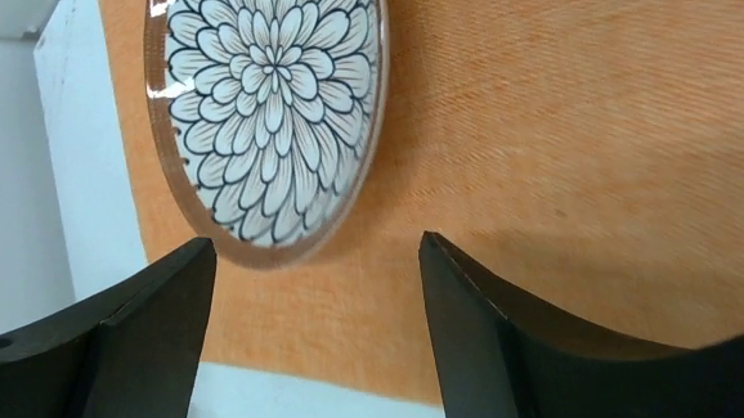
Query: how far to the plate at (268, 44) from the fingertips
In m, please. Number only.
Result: 0.155
